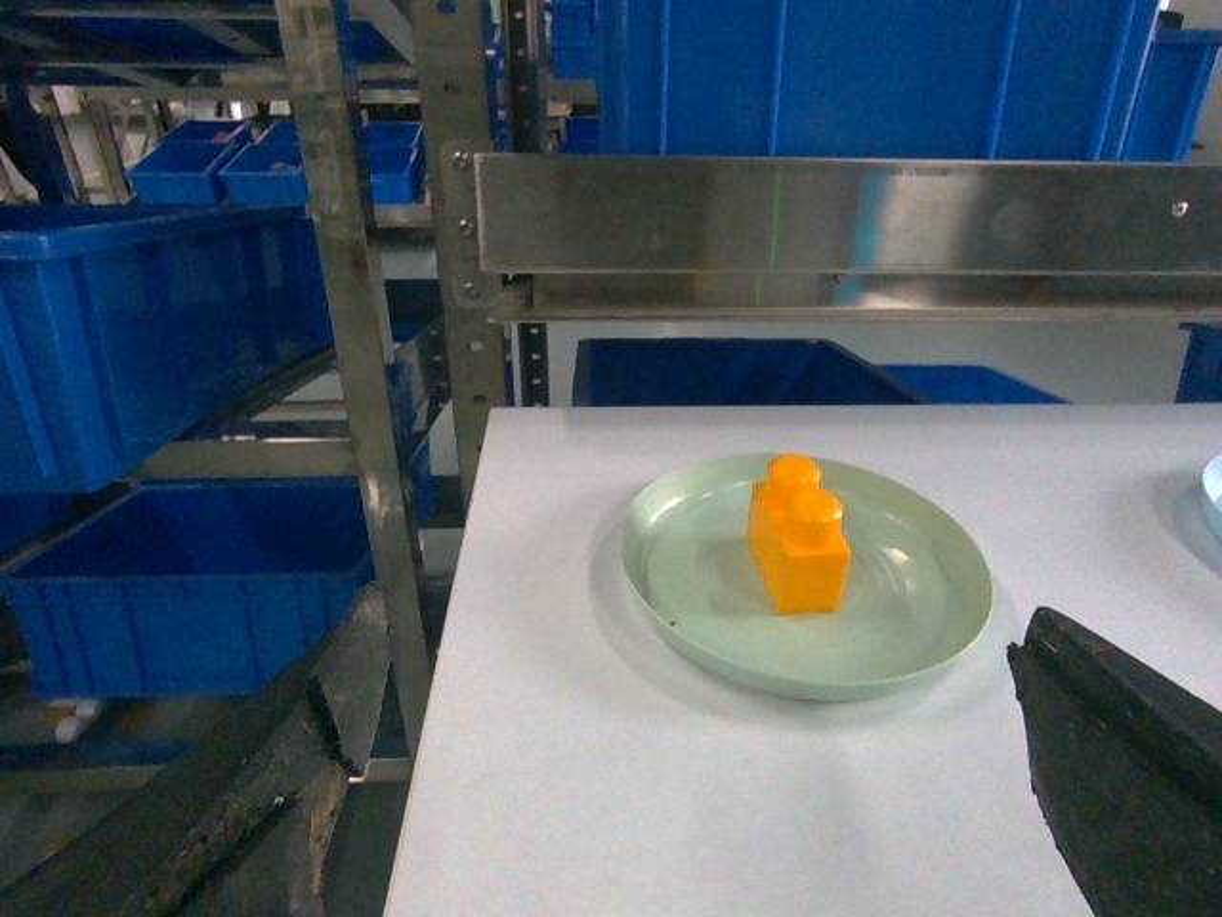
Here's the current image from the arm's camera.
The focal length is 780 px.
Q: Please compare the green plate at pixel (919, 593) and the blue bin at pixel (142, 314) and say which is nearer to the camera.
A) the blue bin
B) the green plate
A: B
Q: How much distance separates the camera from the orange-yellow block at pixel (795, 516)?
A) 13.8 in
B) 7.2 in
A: A
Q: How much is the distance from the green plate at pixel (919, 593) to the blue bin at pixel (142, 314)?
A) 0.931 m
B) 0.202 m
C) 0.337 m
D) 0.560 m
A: D
